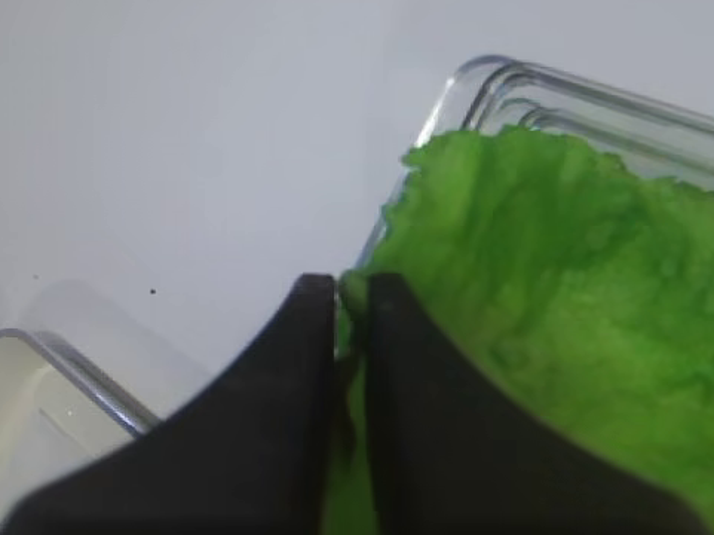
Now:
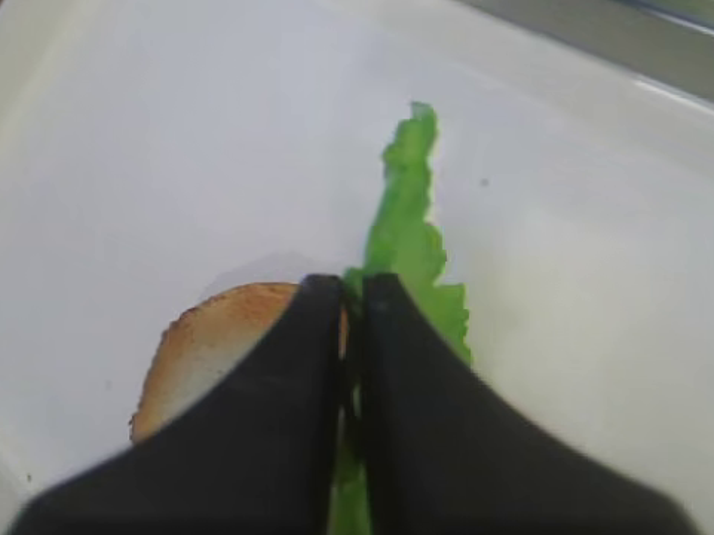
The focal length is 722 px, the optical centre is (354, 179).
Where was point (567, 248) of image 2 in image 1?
out of view
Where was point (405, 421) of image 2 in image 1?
on the gripper
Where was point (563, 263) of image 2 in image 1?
out of view
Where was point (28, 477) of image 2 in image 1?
out of view
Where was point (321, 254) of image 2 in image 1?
out of view
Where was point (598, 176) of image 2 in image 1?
out of view
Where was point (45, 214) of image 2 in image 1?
out of view
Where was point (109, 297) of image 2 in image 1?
out of view
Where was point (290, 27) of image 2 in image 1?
out of view
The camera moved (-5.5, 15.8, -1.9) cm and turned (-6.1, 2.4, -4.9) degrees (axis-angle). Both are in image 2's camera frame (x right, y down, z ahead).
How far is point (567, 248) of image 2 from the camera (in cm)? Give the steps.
In image 1: out of view, so can't triangulate
Depth by eye: about 20.7 cm
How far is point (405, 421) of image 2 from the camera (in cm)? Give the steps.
In image 1: it moves with the camera, so can't triangulate
Depth by eye: about 7.3 cm
